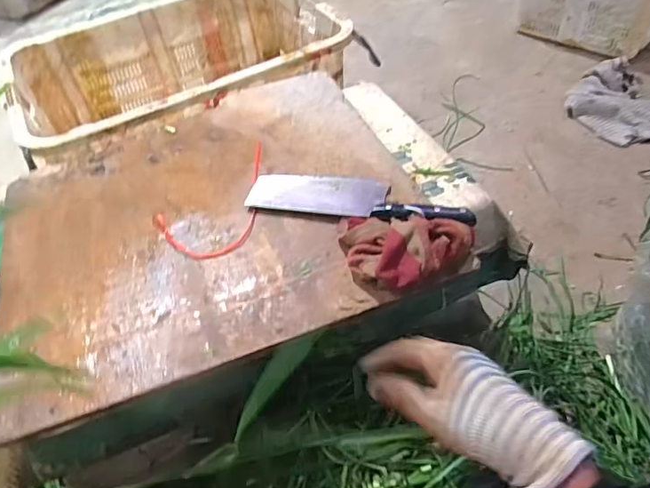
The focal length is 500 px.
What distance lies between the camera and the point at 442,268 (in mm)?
563

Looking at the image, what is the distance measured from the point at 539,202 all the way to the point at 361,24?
1127 millimetres

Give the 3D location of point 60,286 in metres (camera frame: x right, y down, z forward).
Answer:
(-0.313, 0.050, 0.596)

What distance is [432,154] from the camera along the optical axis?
2.445ft

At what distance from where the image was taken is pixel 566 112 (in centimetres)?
147.6

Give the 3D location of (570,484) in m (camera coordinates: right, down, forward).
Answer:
(0.146, 0.143, 0.302)

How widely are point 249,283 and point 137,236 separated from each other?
0.176 m

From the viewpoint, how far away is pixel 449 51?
1.764 metres

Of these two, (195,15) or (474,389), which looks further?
(195,15)

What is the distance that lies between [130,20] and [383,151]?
86.4 centimetres

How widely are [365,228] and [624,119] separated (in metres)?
1.171

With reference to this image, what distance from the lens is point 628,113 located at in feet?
4.618

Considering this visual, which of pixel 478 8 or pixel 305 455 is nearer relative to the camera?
pixel 305 455

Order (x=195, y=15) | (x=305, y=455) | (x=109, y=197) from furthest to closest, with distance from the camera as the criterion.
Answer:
(x=195, y=15) > (x=109, y=197) > (x=305, y=455)

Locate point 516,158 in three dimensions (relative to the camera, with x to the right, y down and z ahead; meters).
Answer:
(0.510, -0.227, 1.344)

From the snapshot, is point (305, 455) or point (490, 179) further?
point (490, 179)

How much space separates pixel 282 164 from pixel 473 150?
2.604ft

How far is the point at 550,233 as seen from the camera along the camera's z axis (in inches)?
45.94

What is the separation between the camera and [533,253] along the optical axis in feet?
3.659

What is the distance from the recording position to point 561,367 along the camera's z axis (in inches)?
35.02

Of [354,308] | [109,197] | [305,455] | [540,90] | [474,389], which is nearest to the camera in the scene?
[474,389]

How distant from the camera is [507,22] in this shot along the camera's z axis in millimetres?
1791

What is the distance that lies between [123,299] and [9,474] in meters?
0.345
